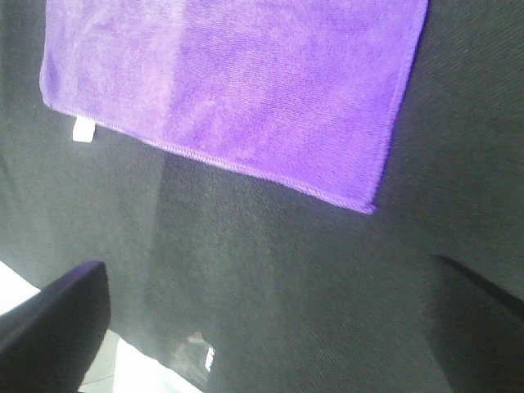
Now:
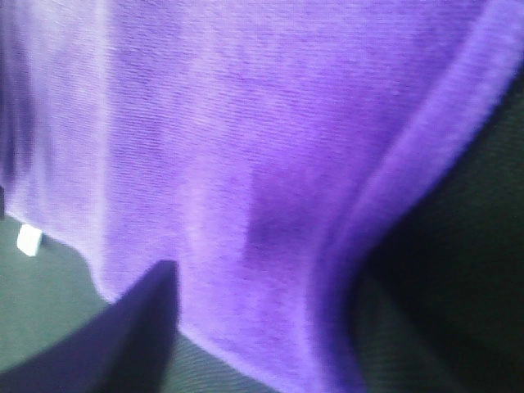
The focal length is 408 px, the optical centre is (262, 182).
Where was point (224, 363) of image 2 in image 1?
[243, 178]
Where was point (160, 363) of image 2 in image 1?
on the gripper
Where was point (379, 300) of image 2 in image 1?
on the gripper
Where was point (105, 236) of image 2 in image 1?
[165, 111]
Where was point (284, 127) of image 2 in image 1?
[295, 26]
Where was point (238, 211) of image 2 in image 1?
[263, 78]
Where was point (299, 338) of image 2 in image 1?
[292, 147]
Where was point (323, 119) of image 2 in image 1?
[316, 20]
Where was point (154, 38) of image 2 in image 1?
out of view
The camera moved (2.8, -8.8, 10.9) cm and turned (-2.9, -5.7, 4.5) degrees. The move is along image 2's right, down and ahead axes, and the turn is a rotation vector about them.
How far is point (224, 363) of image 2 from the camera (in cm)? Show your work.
Same point in image 1: (243, 178)
Lens distortion: small
Without the rotation = (243, 178) rotated by (2.9, 5.7, -4.5) degrees = (283, 157)
Parallax in y = 157 - 363 = -206 px
Pixels from centre = 157 - 182 = -25 px
Depth = (focal length * move down - pixels from centre * move ahead) / parallax = (408 * (-8.8) - (-25) * 10.9) / (-206) = (-3590.4 - (-272.5)) / (-206) = -3317.9 / (-206) = 16.1 cm
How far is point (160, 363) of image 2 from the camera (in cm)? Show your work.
Same point in image 1: it moves with the camera, so can't triangulate
Depth by eye ~ 10.2 cm
